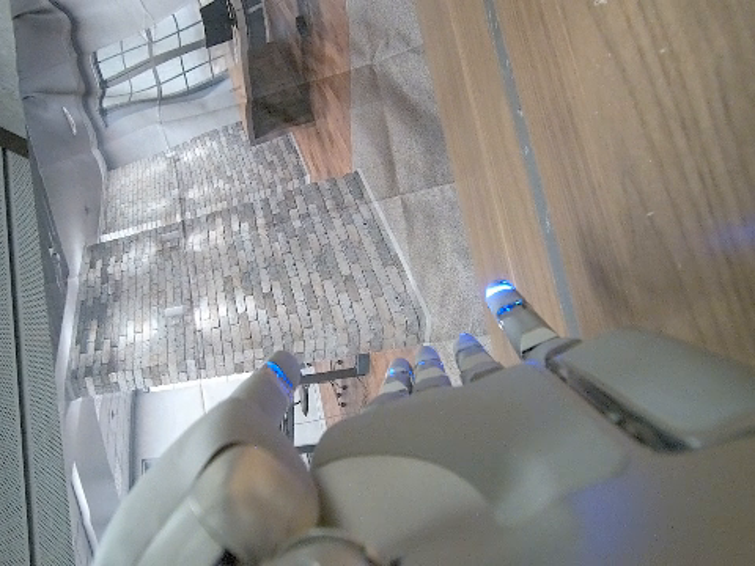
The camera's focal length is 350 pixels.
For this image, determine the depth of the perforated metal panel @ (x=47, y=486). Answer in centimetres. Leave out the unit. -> 132.4
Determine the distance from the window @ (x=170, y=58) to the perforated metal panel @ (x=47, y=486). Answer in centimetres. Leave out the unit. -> 147.7
